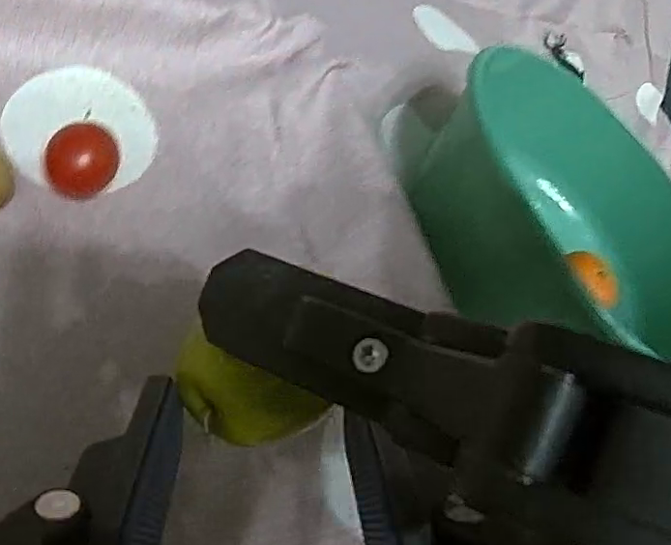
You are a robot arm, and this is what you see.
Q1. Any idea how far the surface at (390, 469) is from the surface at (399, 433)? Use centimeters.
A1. 1.4 cm

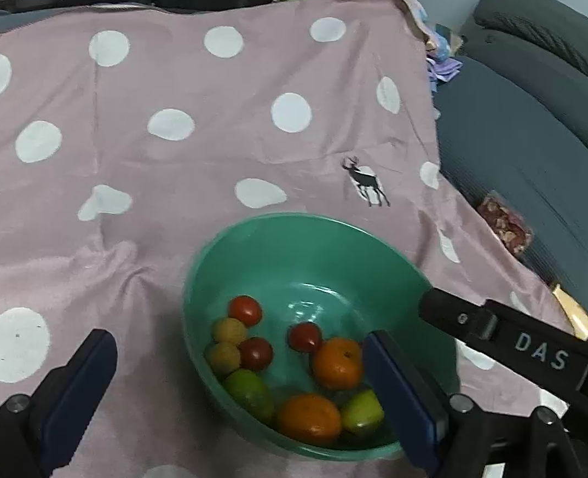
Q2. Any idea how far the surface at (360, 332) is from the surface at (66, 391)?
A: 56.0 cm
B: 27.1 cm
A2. B

